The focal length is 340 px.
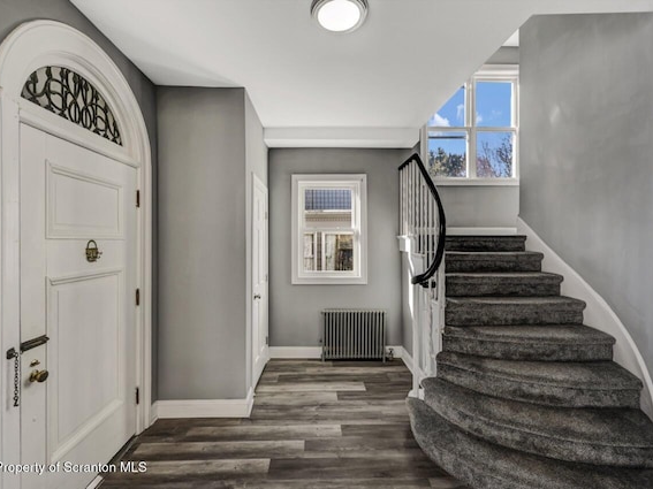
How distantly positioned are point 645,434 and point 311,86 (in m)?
2.95

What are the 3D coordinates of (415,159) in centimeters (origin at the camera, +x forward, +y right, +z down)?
(301, 78, -75)

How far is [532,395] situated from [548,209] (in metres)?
1.82

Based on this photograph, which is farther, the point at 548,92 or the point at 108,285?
the point at 548,92

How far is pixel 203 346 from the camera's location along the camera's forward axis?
2.64 m

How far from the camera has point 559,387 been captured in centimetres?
202

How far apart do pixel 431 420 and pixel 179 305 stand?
1.99m

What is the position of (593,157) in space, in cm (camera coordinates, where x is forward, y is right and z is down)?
(253, 194, -64)

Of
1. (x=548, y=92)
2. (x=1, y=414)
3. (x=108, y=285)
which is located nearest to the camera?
(x=1, y=414)

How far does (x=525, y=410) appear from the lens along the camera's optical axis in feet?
6.47

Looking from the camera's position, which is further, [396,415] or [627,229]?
[396,415]

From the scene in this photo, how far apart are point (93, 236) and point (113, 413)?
115 cm

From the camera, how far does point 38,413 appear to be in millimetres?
1518

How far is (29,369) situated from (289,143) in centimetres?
307

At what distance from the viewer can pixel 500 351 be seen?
2.30 meters

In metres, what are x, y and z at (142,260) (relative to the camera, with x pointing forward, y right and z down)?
(2.40, -1.33, 0.12)

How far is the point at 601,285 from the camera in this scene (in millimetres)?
2470

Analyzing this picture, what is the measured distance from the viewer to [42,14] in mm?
1508

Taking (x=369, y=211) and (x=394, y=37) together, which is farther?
(x=369, y=211)

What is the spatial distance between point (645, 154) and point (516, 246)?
1511 millimetres

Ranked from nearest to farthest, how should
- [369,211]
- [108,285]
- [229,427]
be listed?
[108,285], [229,427], [369,211]

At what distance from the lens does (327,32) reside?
194cm

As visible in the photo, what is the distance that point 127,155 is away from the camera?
225 centimetres
